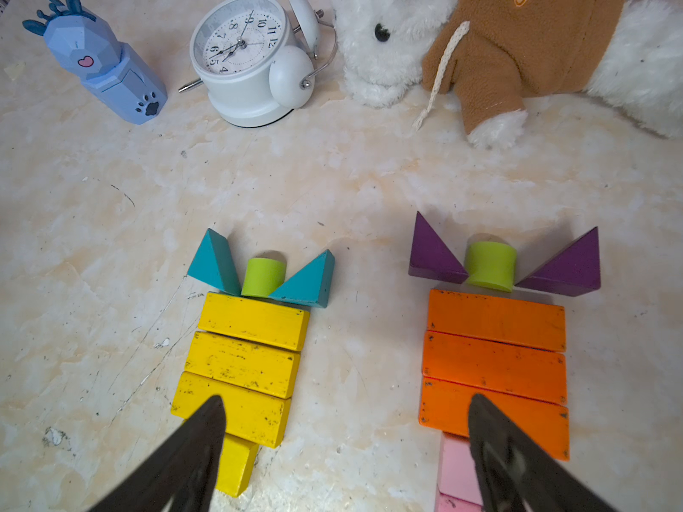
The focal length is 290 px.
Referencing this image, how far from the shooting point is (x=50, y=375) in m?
0.269

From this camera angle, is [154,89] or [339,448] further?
[154,89]

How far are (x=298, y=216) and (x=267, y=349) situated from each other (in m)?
0.113

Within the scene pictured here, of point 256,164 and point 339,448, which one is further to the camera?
point 256,164

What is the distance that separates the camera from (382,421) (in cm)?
21.1

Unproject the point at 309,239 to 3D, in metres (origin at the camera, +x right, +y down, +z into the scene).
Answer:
(-0.029, -0.014, 0.261)

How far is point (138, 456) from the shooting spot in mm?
235

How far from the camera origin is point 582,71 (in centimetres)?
21.2

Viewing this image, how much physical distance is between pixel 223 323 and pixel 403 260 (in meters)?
0.157

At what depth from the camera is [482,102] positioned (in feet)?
0.730

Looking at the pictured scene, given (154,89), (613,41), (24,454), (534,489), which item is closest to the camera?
(534,489)

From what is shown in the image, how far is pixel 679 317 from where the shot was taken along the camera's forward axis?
19.7 centimetres

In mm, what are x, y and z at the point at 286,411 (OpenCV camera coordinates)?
(-42, 110, 219)

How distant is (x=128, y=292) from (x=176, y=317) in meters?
0.061

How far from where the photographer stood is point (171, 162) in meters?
0.315

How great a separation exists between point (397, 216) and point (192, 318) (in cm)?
20.3

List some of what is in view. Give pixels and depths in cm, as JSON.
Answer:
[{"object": "orange carrot", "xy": [495, 354], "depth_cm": 19.8}, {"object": "yellow carrot", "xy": [247, 354], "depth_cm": 22.8}, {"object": "lime stub", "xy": [264, 276], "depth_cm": 24.2}]

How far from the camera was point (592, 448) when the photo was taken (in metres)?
0.186
